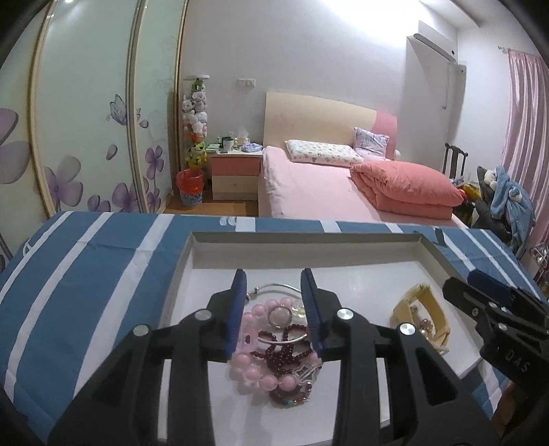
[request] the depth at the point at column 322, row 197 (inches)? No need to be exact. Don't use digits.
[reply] Forty-five inches
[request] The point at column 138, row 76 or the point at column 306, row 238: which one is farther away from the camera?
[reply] The point at column 138, row 76
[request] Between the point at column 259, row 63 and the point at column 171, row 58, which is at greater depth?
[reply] The point at column 259, row 63
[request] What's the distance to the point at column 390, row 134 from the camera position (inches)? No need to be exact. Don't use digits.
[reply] Seventy-six inches
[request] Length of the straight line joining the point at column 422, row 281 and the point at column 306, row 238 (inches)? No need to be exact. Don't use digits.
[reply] Seven inches
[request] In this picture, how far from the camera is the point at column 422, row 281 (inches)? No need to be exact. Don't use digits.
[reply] Nine inches
